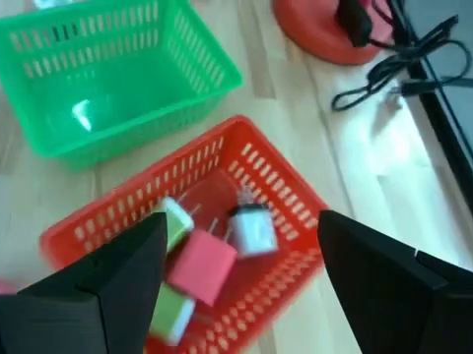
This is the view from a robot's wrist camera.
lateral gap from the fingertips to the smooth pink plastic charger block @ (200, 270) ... Left by 2.4 cm
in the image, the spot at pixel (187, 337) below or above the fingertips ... Below
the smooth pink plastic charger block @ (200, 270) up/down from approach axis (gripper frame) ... Down by 7.2 cm
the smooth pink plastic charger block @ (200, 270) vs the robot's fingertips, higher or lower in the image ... Lower
